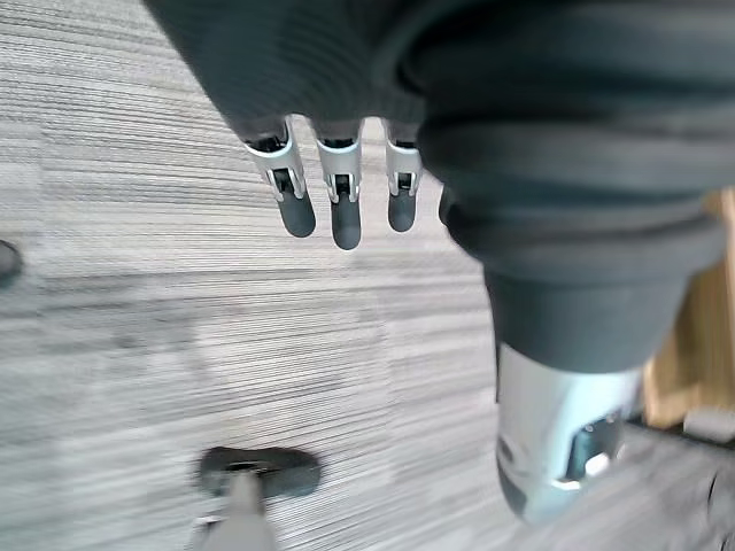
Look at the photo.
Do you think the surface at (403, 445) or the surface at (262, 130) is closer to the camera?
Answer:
The surface at (262, 130).
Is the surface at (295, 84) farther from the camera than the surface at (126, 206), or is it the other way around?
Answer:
The surface at (126, 206).
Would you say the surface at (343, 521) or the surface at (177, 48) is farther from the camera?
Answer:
The surface at (343, 521).
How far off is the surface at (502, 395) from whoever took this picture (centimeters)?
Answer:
About 6.2 centimeters.
